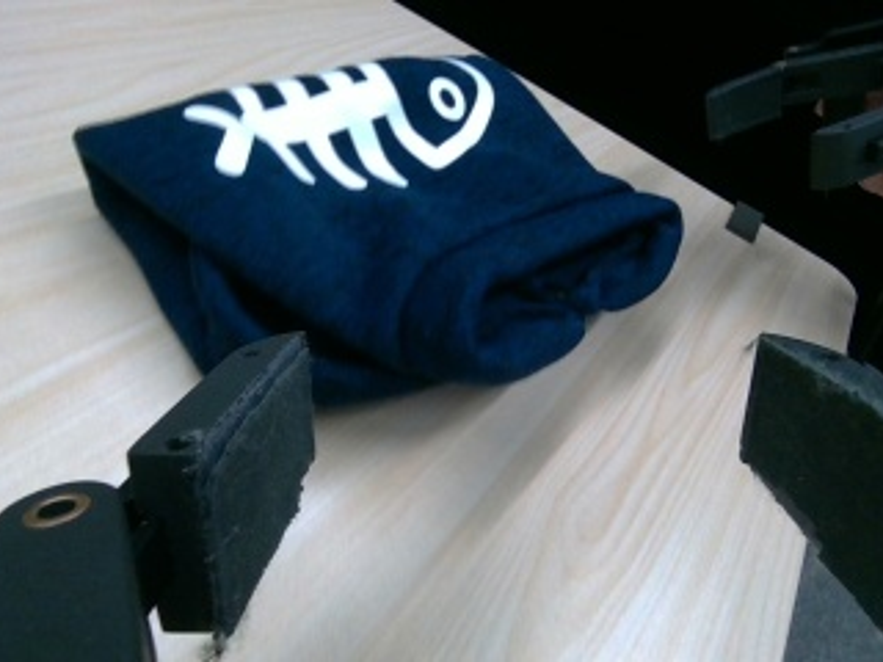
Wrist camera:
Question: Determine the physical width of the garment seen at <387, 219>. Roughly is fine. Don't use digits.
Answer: twenty centimetres

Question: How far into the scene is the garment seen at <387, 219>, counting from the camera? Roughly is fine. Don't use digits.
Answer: twenty centimetres

